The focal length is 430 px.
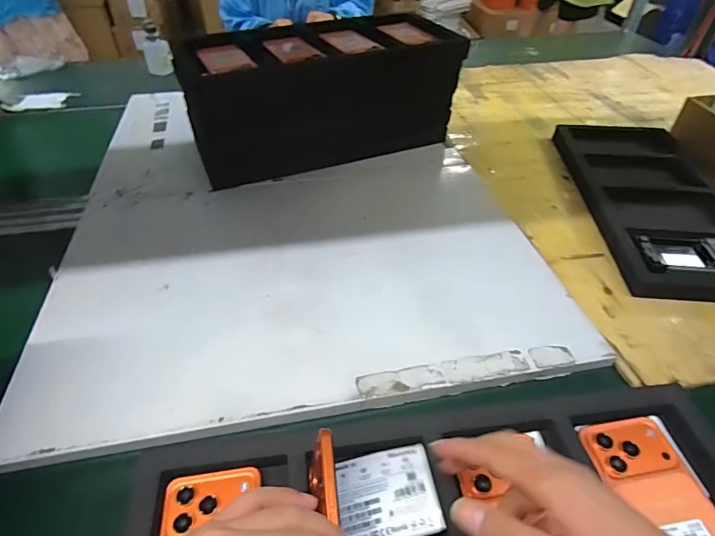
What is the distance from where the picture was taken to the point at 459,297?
0.572 m

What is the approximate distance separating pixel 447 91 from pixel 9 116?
102.0 centimetres

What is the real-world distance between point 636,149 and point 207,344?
842mm

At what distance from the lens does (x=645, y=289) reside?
0.599 metres

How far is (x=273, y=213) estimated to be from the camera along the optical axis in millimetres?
750

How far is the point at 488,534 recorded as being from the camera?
0.247m

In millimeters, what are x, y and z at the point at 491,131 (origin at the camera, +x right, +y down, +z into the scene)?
(297, -303, 979)

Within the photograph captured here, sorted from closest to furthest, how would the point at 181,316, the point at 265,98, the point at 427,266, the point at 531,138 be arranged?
1. the point at 181,316
2. the point at 427,266
3. the point at 265,98
4. the point at 531,138

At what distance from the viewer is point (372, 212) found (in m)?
0.732

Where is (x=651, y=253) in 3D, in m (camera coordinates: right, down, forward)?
(0.428, -0.020, 0.631)

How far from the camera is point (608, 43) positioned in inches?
72.09

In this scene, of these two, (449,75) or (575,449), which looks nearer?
(575,449)

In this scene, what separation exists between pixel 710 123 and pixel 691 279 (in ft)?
1.406

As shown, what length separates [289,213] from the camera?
752 millimetres

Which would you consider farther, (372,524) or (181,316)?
(181,316)

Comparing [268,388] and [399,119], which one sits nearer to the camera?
[268,388]

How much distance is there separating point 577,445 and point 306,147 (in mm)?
663

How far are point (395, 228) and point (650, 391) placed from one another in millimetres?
410

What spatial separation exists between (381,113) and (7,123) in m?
0.932

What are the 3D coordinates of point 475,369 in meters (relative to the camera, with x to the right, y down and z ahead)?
(0.136, 0.118, 0.493)

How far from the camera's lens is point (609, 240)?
2.203 feet

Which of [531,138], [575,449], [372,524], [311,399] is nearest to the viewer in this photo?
[372,524]

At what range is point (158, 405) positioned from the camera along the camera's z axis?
0.458 m
